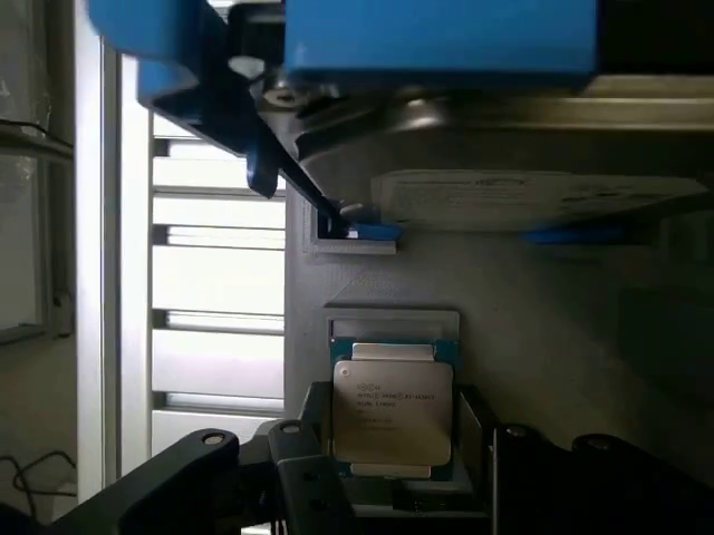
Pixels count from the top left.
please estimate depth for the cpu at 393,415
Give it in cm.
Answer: 14.4 centimeters
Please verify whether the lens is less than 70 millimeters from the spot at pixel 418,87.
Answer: yes
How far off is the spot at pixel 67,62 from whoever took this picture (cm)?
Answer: 98.1 centimeters
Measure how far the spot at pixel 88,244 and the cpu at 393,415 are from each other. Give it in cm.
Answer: 16.1 centimeters
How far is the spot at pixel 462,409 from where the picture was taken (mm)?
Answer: 138 millimeters
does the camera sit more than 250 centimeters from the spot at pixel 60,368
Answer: no
